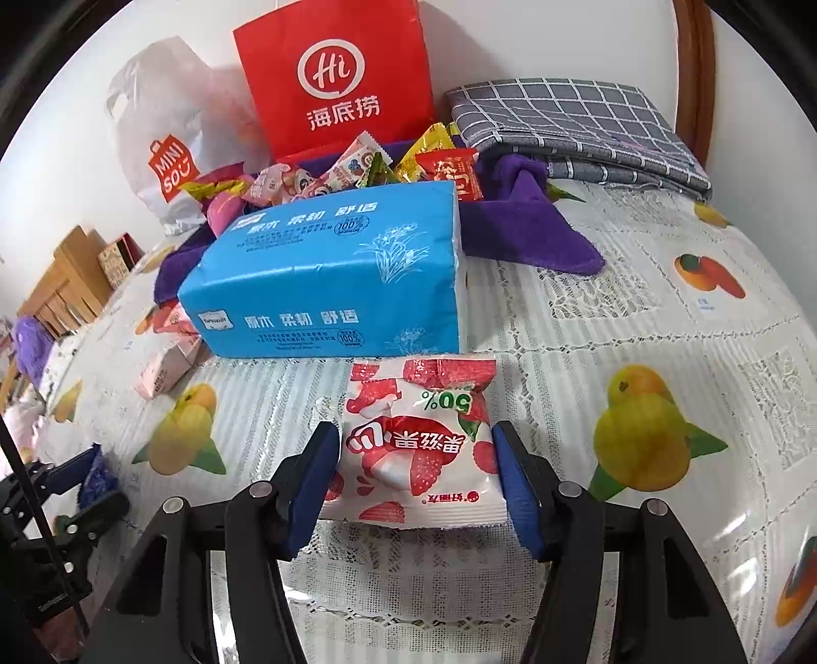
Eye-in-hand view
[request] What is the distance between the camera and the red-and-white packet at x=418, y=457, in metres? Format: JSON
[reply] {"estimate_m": 0.103}
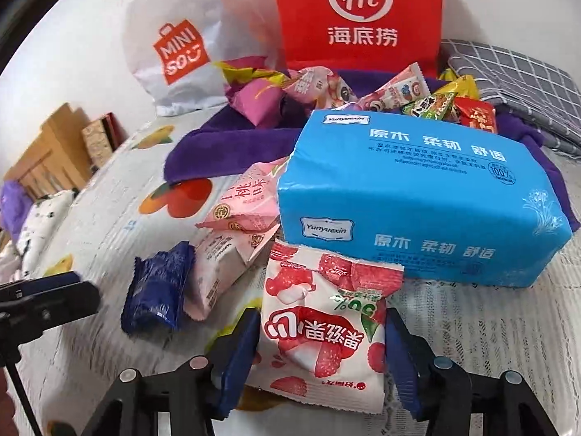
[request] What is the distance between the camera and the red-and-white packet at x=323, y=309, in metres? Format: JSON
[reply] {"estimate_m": 0.108}
